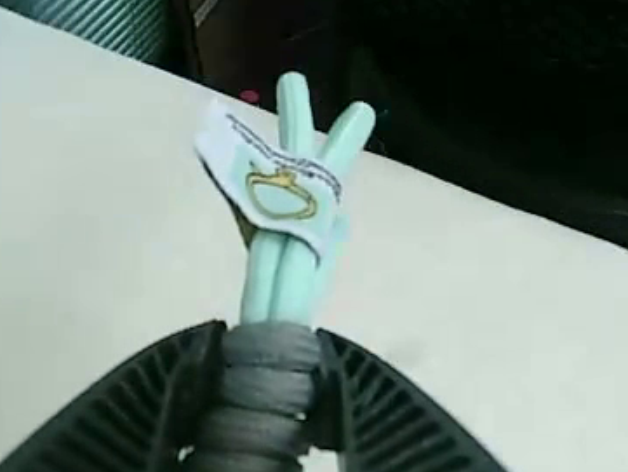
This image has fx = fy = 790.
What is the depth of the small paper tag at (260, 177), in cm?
16.8
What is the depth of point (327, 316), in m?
0.38
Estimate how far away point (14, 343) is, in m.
0.37
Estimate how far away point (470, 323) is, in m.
0.38
